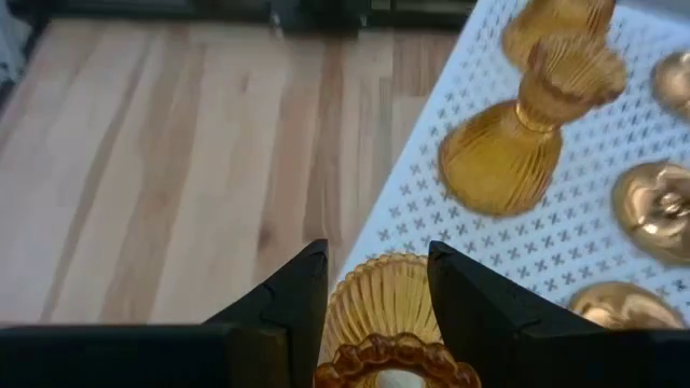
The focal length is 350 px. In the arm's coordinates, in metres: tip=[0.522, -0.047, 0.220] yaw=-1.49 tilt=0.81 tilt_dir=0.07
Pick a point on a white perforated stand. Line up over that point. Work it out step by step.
White perforated stand: at (559, 248)
Going straight down, the gripper lands at: (353, 325)
Gap right in the picture ≈ 0.116 m
Gap up in the picture ≈ 0.030 m
Picture right, in the arm's axes = (cos(yaw), sin(yaw)) = (cos(-1.49), sin(-1.49)) = (0.081, -0.997)
Picture up, in the arm's axes = (-sin(yaw), cos(yaw)) = (0.997, 0.081)
Move = gap right × picture right + gap up × picture up = 0.116 × (0.081, -0.997) + 0.030 × (0.997, 0.081) = (0.039, -0.113) m
New position = tip + move = (0.522, -0.047) + (0.039, -0.113) = (0.561, -0.160) m
Length of the move = √(0.039² + (-0.113)²) = 0.120 m
Lined up before moving (within 0.02 m)? 0.120 ≥ 0.02, so no
